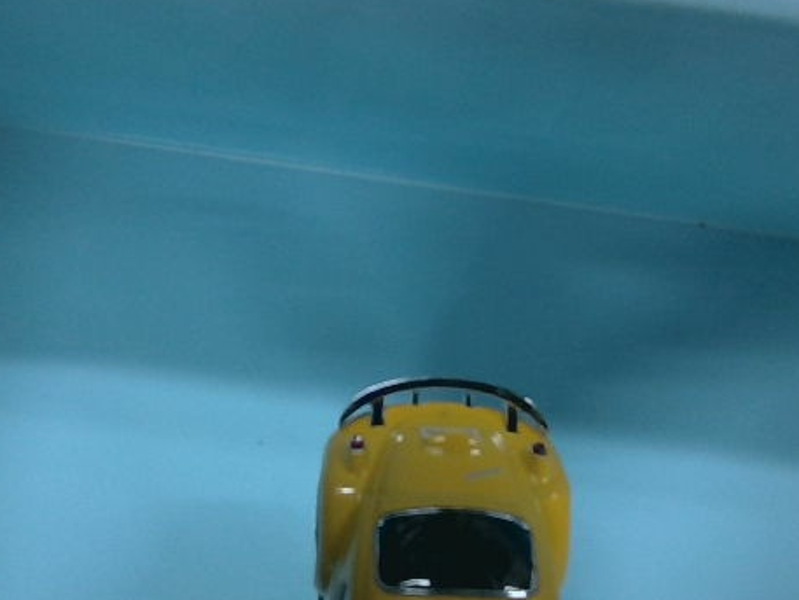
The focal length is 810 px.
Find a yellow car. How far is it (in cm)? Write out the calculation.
Position in the image: (444, 501)
Opposite edges: (317, 587), (558, 598)
Apparent size = √((558 - 317)² + (598 - 587)²) = 241 px
Physical size ≈ 4.5 cm
Depth = focal length · physical size / apparent size = 810 · 4.5 / 241 = 15.1 cm
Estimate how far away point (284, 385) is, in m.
0.210
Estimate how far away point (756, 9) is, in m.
0.105
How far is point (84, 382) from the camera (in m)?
0.212
